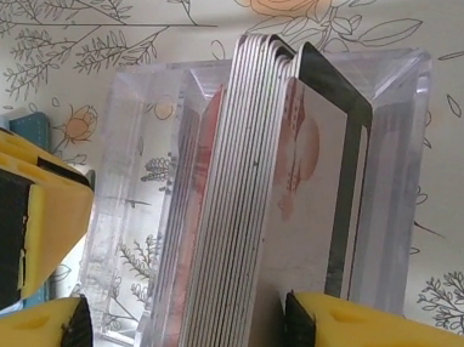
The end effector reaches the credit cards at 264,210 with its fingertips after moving 0.015 meters right, 0.020 meters up and 0.007 meters forward.
